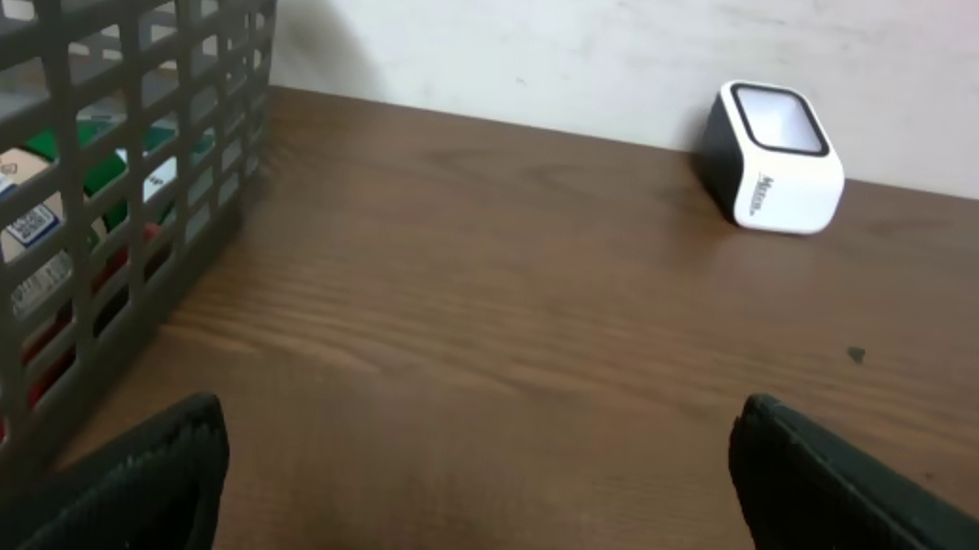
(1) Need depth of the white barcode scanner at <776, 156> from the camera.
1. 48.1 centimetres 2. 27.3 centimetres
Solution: 1
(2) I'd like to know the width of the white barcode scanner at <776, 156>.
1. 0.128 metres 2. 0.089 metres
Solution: 1
